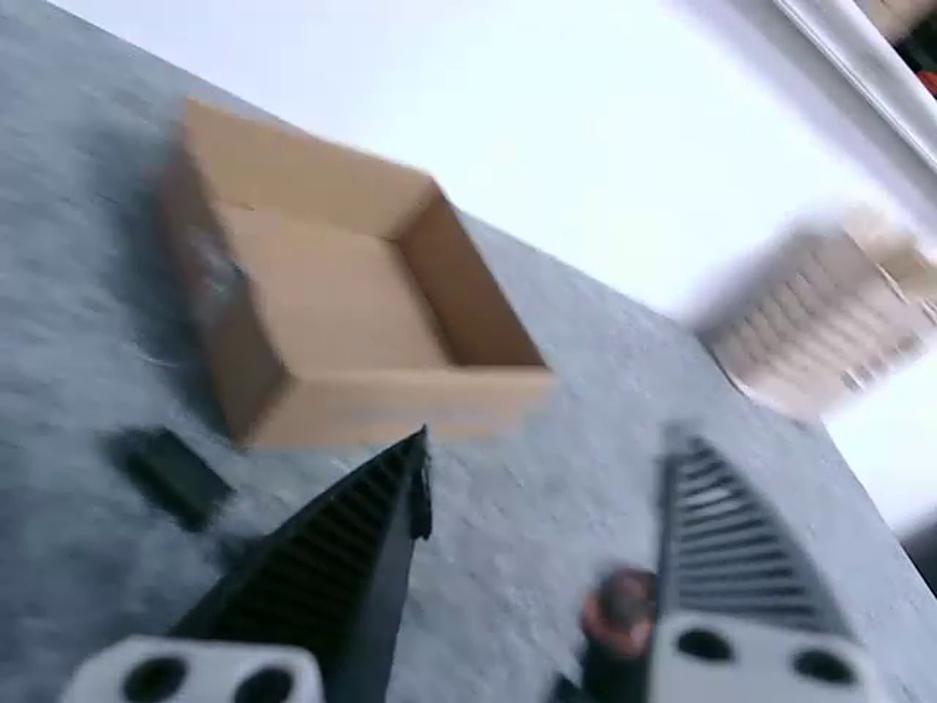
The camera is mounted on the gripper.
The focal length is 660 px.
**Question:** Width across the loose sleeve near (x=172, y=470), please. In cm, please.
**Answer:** Around 1.9cm, I'd say.

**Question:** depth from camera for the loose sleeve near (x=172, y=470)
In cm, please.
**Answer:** Maybe 21.5cm.

